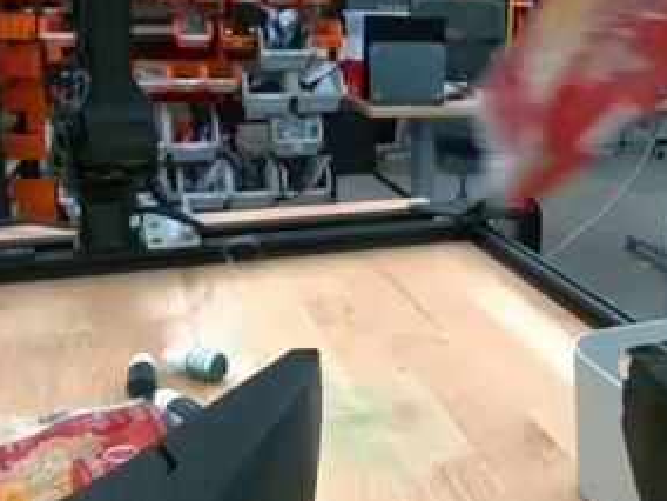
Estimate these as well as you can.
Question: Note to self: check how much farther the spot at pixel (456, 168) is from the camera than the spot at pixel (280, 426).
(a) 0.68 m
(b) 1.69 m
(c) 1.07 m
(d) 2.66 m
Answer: (d) 2.66 m

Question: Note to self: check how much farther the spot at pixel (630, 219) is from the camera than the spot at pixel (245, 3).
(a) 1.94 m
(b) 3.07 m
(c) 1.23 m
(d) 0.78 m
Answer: (c) 1.23 m

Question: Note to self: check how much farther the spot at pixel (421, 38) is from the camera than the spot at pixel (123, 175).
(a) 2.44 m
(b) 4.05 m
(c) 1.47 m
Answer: (c) 1.47 m

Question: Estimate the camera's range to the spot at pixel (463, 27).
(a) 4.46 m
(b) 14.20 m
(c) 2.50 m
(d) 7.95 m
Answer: (c) 2.50 m

